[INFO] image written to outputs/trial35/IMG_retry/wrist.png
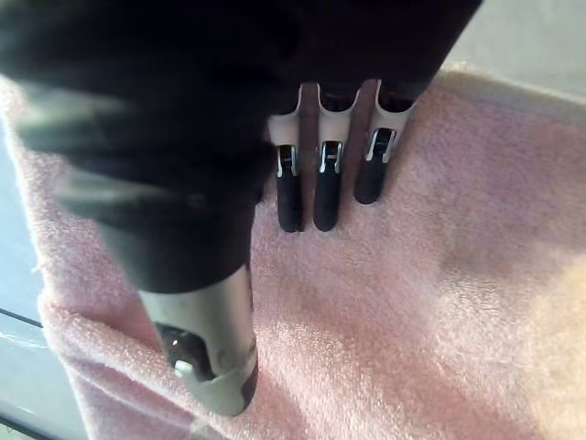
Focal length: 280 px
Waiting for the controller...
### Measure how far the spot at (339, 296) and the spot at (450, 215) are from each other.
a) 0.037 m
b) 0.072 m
b) 0.072 m

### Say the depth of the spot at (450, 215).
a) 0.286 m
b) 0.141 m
b) 0.141 m

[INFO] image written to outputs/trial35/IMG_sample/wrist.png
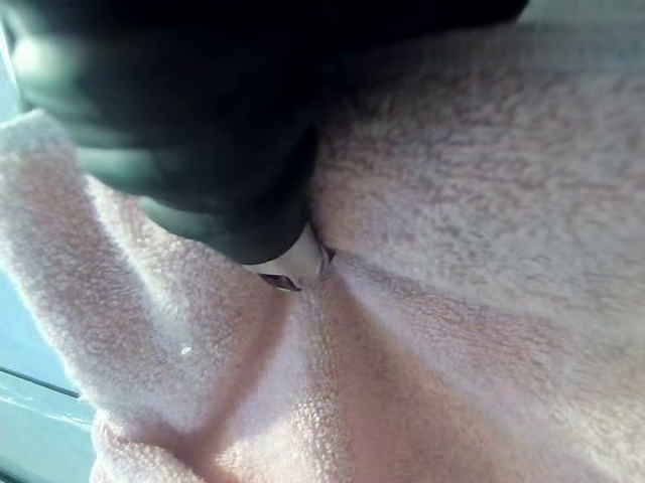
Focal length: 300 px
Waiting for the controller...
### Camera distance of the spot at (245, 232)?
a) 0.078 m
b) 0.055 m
a) 0.078 m

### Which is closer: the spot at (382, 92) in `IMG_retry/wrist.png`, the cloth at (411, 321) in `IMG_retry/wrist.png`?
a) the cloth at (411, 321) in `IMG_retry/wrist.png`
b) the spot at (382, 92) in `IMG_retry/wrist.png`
b) the spot at (382, 92) in `IMG_retry/wrist.png`

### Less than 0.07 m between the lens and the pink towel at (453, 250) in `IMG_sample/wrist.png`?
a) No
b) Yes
a) No

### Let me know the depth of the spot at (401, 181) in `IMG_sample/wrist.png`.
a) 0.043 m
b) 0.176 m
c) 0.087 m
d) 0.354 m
c) 0.087 m

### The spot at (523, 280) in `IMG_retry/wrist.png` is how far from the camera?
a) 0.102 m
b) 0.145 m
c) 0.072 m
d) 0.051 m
b) 0.145 m

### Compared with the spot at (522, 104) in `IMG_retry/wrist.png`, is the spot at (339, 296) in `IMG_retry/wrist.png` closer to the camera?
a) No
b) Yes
a) No

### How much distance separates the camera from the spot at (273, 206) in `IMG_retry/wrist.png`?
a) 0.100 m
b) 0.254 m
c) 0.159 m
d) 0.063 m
c) 0.159 m

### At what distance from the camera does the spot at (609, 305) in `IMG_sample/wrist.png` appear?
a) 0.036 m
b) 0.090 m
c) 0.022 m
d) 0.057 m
b) 0.090 m

